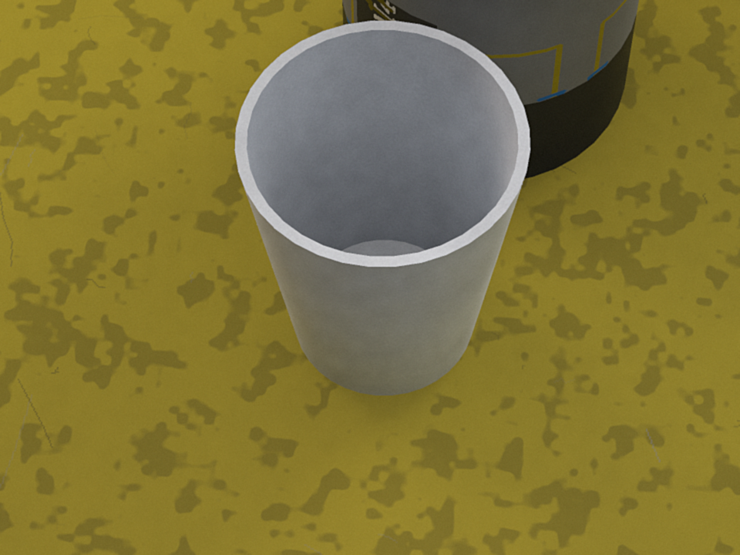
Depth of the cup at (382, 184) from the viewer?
It's about 60.1 cm away.
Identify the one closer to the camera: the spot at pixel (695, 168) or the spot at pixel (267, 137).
The spot at pixel (267, 137) is in front.
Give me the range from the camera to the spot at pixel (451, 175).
About 58.7 cm from the camera.
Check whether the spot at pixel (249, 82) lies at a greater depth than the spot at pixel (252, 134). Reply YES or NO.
YES
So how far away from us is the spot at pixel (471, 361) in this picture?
Around 60.6 cm.
